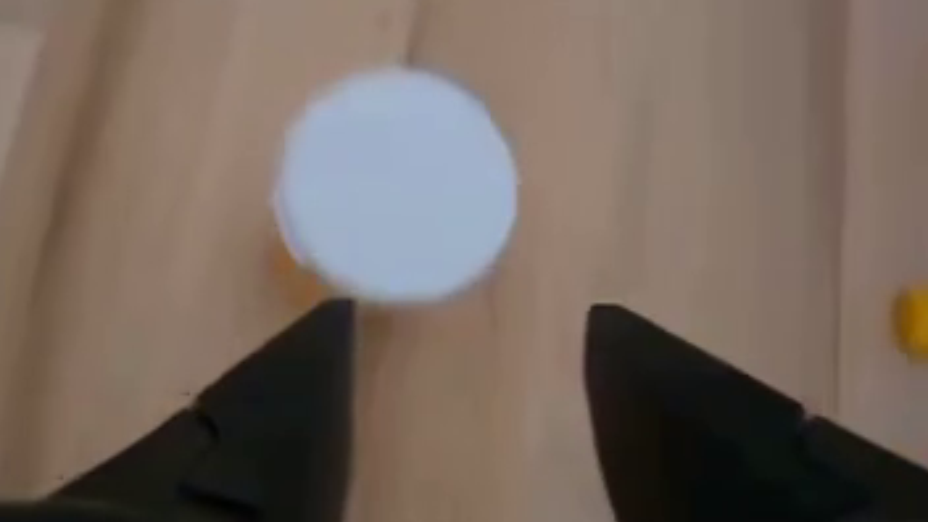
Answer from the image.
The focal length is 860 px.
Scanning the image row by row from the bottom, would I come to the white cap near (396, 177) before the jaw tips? no
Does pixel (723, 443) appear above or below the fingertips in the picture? below
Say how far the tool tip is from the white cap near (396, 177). approx 6.0 cm
